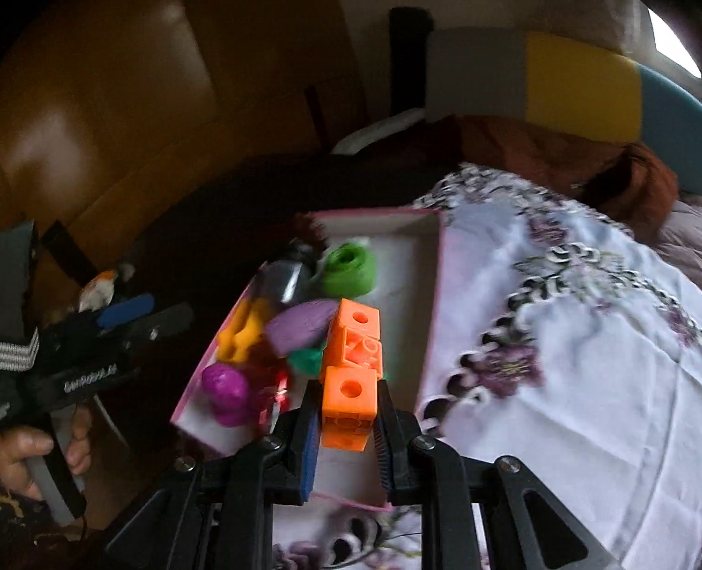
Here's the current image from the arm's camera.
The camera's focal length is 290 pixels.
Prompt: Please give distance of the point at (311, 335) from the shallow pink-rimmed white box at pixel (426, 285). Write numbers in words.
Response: Twelve centimetres

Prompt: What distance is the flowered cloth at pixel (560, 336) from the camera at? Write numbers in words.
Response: Twenty centimetres

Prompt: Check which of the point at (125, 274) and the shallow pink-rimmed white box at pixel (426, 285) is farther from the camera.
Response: The point at (125, 274)

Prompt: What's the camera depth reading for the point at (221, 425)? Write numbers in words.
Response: Twenty centimetres

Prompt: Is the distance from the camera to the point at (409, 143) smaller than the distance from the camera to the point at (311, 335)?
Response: No

